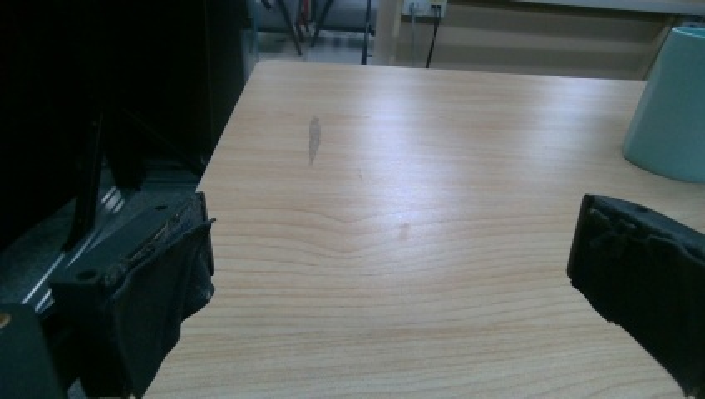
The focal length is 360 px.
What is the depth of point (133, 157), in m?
1.154
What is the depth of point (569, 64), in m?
1.498
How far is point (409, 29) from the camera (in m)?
1.469
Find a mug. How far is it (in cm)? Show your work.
Location: (669, 103)
Endpoints: (663, 45), (663, 175)
Apparent span = 175 - 45 = 130 px
True span ~ 10.0 cm
Distance = focal length * true span / apparent span = 360 * 10.0 / 130 = 27.7 cm
